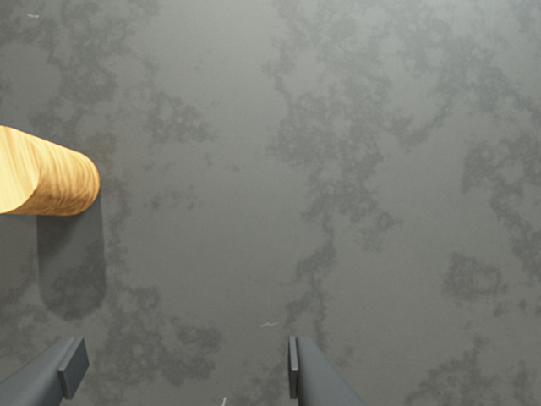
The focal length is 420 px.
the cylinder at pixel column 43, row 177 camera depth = 165 mm
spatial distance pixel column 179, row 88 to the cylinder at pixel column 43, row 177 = 88 mm
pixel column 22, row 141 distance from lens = 162 mm
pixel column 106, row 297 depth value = 218 mm
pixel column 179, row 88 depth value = 223 mm
